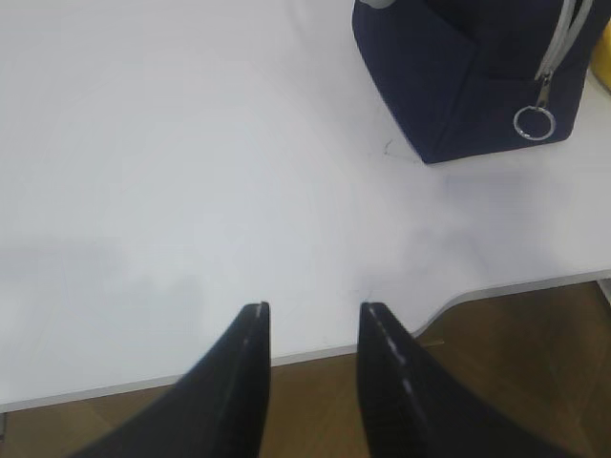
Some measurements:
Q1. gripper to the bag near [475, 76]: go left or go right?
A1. My answer: right.

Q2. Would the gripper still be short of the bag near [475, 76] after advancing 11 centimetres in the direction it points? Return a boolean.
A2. True

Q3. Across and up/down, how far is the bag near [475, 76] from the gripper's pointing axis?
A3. It's 11.5 centimetres right and 4.7 centimetres up in the gripper's frame.

